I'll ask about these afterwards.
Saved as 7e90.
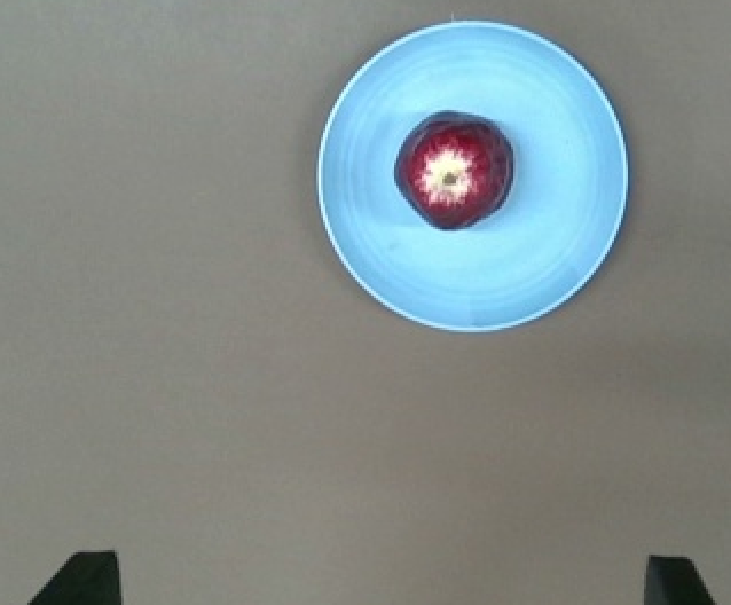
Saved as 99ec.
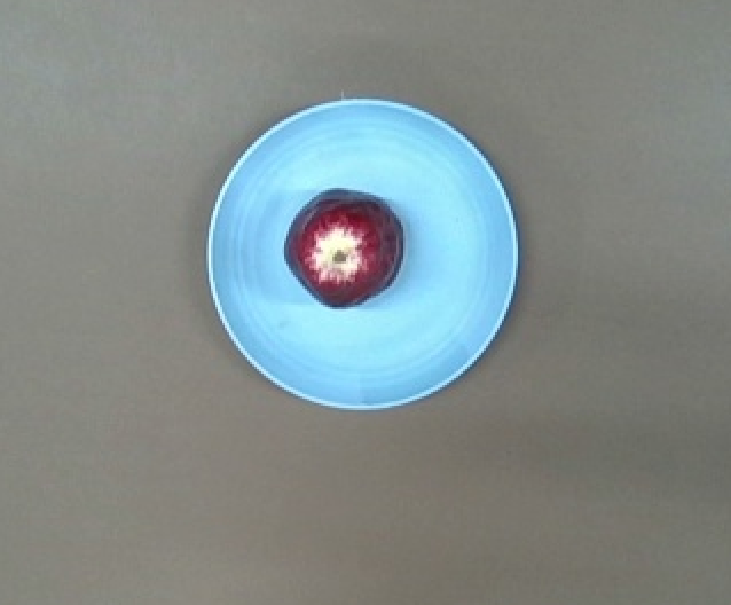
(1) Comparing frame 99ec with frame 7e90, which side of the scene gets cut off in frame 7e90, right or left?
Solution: right
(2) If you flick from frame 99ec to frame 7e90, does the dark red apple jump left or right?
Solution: right
